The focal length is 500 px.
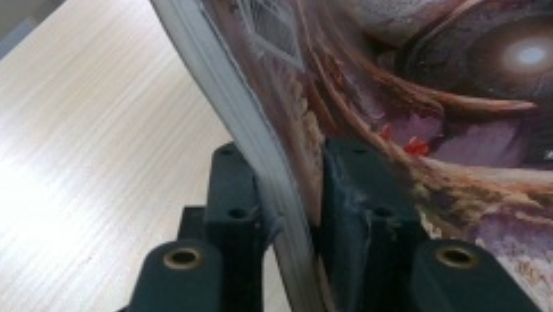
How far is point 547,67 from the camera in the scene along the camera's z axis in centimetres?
19.8

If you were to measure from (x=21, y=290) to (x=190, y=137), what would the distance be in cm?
11.3

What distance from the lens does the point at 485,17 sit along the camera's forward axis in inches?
8.99

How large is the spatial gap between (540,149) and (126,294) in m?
0.172

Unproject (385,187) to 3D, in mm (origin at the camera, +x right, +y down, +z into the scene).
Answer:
(19, 6, 90)

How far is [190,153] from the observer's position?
25.2 centimetres

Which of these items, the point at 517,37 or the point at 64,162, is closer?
the point at 517,37

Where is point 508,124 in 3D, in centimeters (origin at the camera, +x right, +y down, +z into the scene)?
(8.6, -1.2, 18.9)

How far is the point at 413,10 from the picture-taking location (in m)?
0.243

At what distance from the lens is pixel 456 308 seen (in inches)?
2.51

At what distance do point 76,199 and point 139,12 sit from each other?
0.185 m

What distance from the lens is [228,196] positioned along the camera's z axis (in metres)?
0.086

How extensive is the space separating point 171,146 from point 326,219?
0.175 m

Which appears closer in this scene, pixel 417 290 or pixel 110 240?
pixel 417 290

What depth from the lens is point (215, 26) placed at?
88 mm

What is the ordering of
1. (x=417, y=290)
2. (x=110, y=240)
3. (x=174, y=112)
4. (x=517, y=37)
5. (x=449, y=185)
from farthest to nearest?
(x=174, y=112), (x=110, y=240), (x=517, y=37), (x=449, y=185), (x=417, y=290)

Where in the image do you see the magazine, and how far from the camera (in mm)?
(497, 99), 198 mm

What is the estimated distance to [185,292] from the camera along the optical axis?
0.065 m
